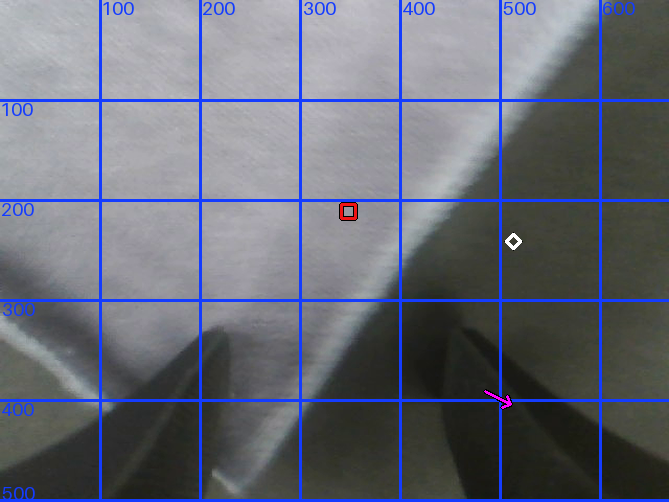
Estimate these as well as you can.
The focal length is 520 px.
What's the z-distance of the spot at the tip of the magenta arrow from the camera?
8.8 cm
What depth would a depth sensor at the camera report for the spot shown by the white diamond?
11.7 cm
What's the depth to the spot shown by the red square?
11.8 cm
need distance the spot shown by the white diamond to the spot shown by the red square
3.7 cm
